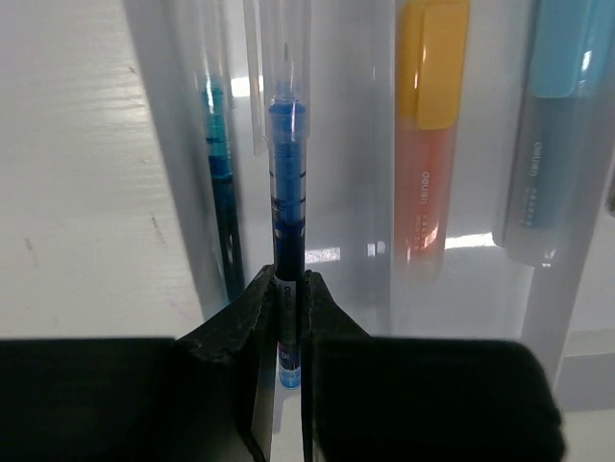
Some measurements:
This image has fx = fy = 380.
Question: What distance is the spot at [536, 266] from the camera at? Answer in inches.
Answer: About 6.9 in.

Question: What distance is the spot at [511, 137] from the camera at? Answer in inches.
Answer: About 6.3 in.

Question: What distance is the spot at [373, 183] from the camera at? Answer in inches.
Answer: About 6.6 in.

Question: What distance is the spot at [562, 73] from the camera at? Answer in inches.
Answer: About 5.5 in.

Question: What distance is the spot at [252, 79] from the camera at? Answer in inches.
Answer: About 5.9 in.

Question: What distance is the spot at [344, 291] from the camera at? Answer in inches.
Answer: About 7.6 in.

